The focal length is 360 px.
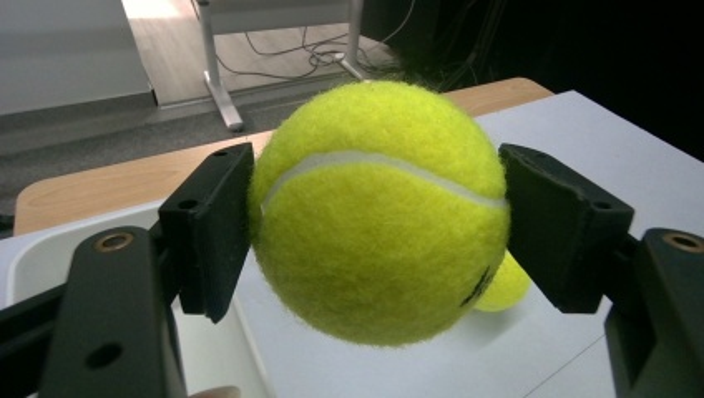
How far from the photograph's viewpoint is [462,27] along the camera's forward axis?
1.71m

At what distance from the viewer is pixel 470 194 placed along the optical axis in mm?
85

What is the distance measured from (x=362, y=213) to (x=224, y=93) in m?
1.83

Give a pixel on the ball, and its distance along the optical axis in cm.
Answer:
(377, 213), 7.9 cm

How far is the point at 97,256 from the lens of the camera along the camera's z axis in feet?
0.22

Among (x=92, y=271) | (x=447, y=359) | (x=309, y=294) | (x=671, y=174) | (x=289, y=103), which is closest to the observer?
(x=92, y=271)

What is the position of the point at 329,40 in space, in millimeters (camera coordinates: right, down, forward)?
(-151, -1070, 2422)

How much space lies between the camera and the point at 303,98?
6.116 feet

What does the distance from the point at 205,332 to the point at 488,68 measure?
1.65 metres

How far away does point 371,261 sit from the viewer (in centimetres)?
8.0

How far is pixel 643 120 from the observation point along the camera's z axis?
1.17 metres

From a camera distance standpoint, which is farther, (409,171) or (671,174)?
(671,174)

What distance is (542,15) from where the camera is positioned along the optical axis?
1.37 metres

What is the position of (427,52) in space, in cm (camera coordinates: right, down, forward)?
(40.3, -78.6, 191.8)

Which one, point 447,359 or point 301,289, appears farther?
point 447,359

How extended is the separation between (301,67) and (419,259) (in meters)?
2.20

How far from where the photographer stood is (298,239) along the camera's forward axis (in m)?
0.08

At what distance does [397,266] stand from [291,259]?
25 millimetres
